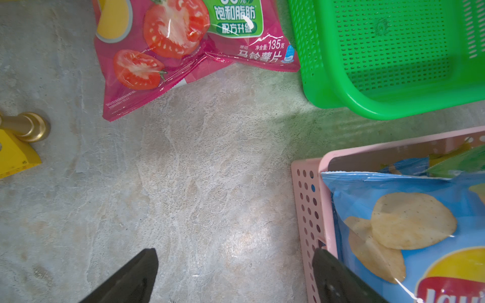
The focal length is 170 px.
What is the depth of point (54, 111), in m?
0.193
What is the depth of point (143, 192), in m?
0.209
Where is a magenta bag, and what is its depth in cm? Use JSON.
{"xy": [164, 42], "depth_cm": 13.7}
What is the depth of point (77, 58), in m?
0.197
